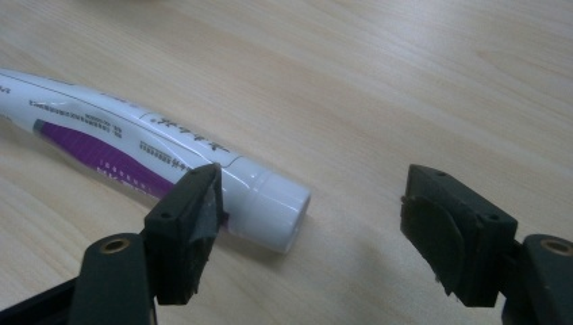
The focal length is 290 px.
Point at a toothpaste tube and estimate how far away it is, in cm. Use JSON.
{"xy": [125, 140], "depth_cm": 12.1}
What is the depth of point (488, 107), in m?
0.16
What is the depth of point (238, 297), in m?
0.12
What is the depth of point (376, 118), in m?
0.15
